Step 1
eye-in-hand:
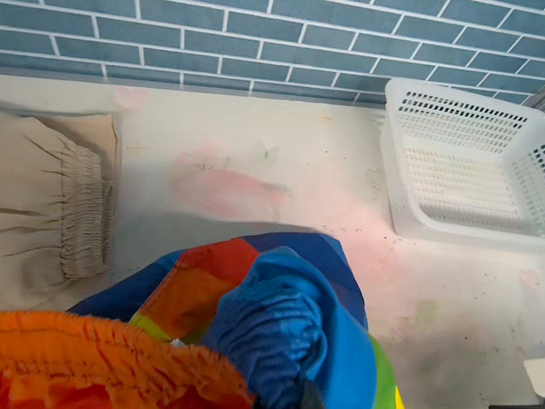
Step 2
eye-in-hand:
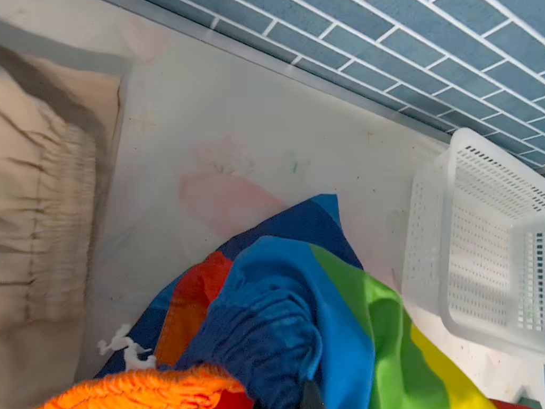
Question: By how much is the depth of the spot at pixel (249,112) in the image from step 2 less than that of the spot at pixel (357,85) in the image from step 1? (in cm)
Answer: 22.2 cm

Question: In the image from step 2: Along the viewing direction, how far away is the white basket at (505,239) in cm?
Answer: ~68.6 cm

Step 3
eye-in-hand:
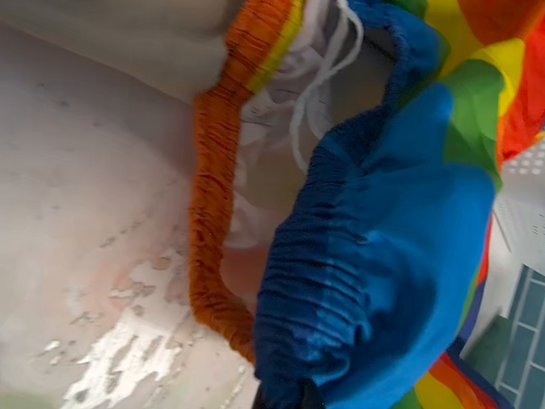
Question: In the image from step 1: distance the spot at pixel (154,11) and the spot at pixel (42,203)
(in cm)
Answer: ~28.5 cm

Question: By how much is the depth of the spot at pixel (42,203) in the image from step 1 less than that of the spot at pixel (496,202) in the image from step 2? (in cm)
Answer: 18.4 cm

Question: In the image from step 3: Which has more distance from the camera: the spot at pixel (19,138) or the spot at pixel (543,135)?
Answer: the spot at pixel (543,135)

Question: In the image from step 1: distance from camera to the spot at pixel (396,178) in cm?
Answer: ~53.4 cm

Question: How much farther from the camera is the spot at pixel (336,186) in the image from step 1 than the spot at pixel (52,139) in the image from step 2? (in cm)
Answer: 24.5 cm

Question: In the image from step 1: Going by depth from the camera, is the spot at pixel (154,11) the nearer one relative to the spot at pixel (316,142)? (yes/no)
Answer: yes

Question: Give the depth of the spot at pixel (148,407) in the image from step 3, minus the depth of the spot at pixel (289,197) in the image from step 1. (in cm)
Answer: -35.0 cm

